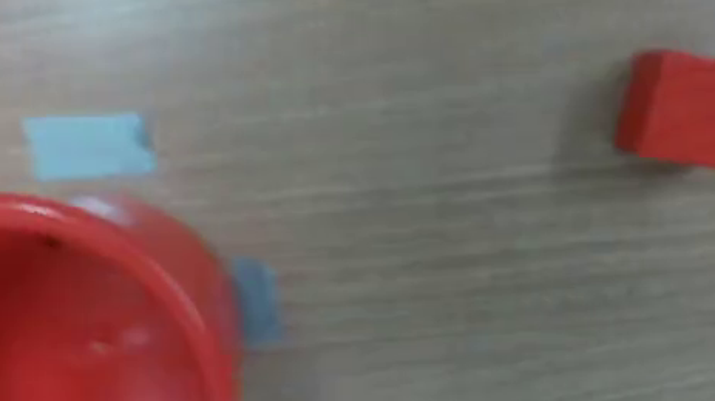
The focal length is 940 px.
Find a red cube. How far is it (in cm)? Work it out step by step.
Location: (691, 107)
Endpoints: (678, 162), (702, 58)
Apparent span = sqrt((702 - 678)**2 + (162 - 58)**2) = 107 px
Real span ~ 2.5 cm
Distance from the camera = focal length * real span / apparent span = 940 * 2.5 / 107 = 22.0 cm
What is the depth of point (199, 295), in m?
0.220
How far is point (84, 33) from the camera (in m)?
0.257
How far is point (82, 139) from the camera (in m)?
0.264
